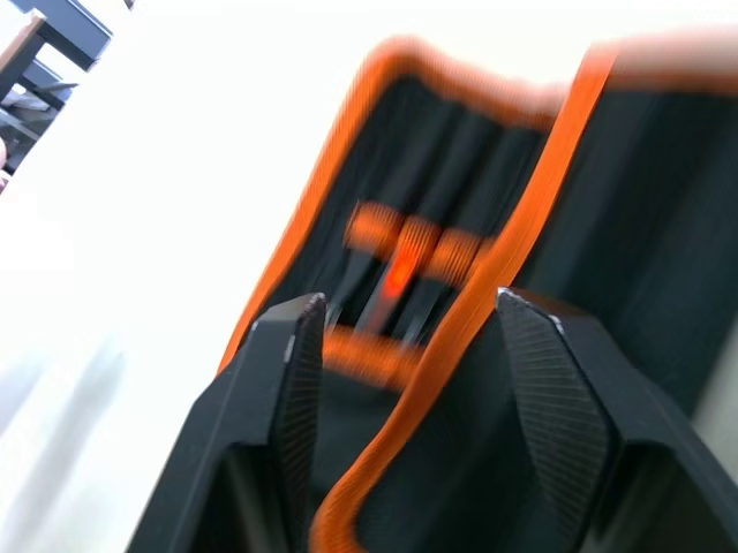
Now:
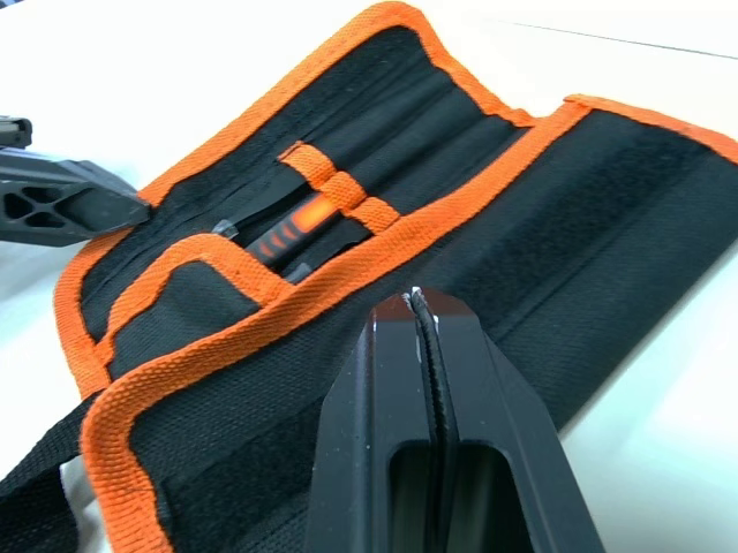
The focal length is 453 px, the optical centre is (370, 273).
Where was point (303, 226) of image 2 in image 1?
[395, 299]
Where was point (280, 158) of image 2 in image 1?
[345, 239]
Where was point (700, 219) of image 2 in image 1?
out of view
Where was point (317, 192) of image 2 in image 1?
[393, 261]
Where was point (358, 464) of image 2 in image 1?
on the gripper
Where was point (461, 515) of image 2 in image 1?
on the gripper
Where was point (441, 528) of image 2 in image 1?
on the gripper
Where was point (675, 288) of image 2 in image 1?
out of view
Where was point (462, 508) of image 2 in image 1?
on the gripper
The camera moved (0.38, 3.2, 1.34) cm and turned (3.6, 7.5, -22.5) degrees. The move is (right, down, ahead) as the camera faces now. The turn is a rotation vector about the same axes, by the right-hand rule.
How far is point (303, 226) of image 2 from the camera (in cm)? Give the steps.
Same point in image 1: (395, 299)
Lens distortion: small
With the camera's turn undone = (395, 299) rotated by (-3.6, -7.5, 22.5) degrees = (320, 323)
Parallax in y = 323 - 226 = 97 px
Pixels from centre = 323 - 273 = 50 px
Depth = (focal length · move down - pixels from centre · move ahead) / parallax = (453 · 3.2 - 50 · 1.34) / 97 = (1449.6 - 67) / 97 = 1382.6 / 97 = 14.3 cm
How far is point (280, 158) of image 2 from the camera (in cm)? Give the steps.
Same point in image 1: (345, 239)
Lens distortion: small
With the camera's turn undone = (345, 239) rotated by (-3.6, -7.5, 22.5) degrees = (296, 248)
Parallax in y = 248 - 158 = 90 px
Pixels from centre = 248 - 273 = -25 px
Depth = (focal length · move down - pixels from centre · move ahead) / parallax = (453 · 3.2 - (-25) · 1.34) / 90 = (1449.6 - (-33.5)) / 90 = 1483.1 / 90 = 16.5 cm
